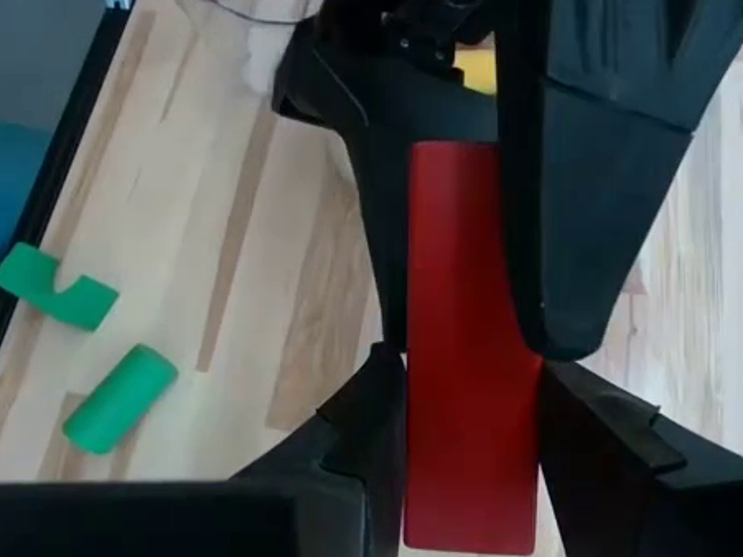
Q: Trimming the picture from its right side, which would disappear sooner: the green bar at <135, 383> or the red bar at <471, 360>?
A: The red bar.
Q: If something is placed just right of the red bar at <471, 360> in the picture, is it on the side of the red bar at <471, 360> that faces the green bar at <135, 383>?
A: No.
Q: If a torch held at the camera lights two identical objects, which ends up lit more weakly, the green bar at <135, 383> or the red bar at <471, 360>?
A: The green bar.
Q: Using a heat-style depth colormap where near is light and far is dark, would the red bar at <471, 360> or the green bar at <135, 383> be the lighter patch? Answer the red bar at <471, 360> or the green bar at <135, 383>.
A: The red bar.
